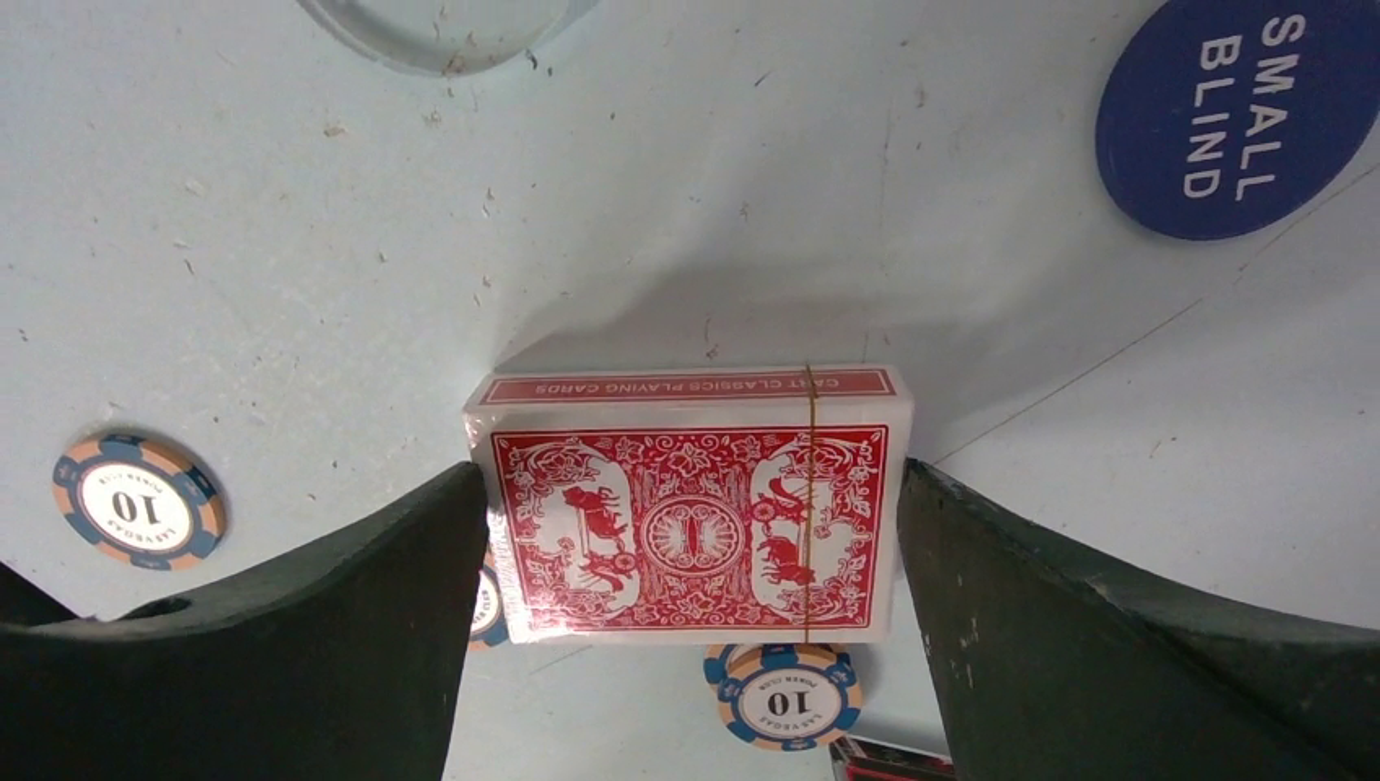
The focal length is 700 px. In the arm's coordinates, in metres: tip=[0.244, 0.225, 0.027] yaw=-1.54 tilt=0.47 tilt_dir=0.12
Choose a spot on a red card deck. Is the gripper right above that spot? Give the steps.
Red card deck: at (697, 487)
Going straight down, the gripper lands at: (693, 473)
Error right in the picture ~ 0.001 m
Error up in the picture ~ 0.002 m
Picture right, in the arm's axes = (cos(yaw), sin(yaw)) = (cos(-1.54), sin(-1.54)) = (0.031, -1.000)
Picture up, in the arm's axes = (-sin(yaw), cos(yaw)) = (1.000, 0.031)
Move = error right * picture right + error up * picture up = 0.001 * (0.031, -1.000) + 0.002 * (1.000, 0.031) = (0.002, -0.001) m
New position = tip + move = (0.244, 0.225) + (0.002, -0.001) = (0.246, 0.224) m
Distance to move = sqrt(0.002**2 + (-0.001)**2) = 0.002 m
Lined up (within 0.02 m)? 0.002 < 0.02, so yes
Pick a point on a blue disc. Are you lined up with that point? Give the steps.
Blue disc: at (1239, 106)
Going straight down, the gripper lands at: (693, 473)
Error right in the picture ~ 0.097 m
Error up in the picture ~ 0.074 m
Picture right, in the arm's axes = (cos(yaw), sin(yaw)) = (cos(-1.54), sin(-1.54)) = (0.031, -1.000)
Picture up, in the arm's axes = (-sin(yaw), cos(yaw)) = (1.000, 0.031)
Move = error right * picture right + error up * picture up = 0.097 * (0.031, -1.000) + 0.074 * (1.000, 0.031) = (0.077, -0.095) m
New position = tip + move = (0.244, 0.225) + (0.077, -0.095) = (0.321, 0.130) m
Distance to move = sqrt(0.077**2 + (-0.095)**2) = 0.122 m
Lined up (within 0.02 m)? 0.122 >= 0.02, so no
